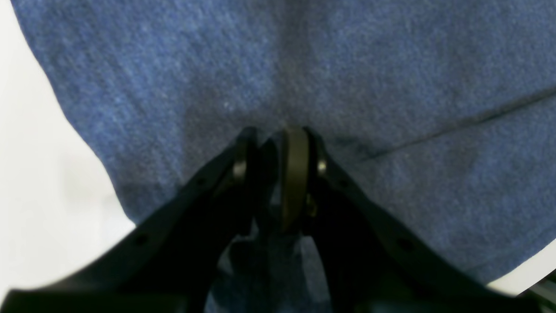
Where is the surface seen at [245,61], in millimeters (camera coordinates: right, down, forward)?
(-14, -42, 112)

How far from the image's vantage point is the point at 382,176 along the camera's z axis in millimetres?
129

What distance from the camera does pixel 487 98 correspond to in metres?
0.132

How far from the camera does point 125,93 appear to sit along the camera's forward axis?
105 millimetres

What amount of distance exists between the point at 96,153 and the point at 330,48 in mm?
113

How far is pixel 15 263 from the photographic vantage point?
10.9cm

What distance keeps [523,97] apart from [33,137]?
0.774ft

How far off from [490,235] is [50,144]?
22.8 cm

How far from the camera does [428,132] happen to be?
5.15 inches

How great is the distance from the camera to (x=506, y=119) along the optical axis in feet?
0.446

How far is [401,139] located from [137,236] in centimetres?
12.2

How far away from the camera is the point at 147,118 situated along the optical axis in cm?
10.8

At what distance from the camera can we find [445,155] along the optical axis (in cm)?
13.4

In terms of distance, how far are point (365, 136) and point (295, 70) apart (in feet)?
0.156

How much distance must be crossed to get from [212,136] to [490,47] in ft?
0.482

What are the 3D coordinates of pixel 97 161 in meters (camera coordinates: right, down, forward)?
(-0.077, 0.002, 0.106)

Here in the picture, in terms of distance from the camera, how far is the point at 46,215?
106 mm

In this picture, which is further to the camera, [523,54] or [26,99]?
[523,54]

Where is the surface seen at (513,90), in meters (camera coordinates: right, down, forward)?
(0.127, -0.035, 0.133)
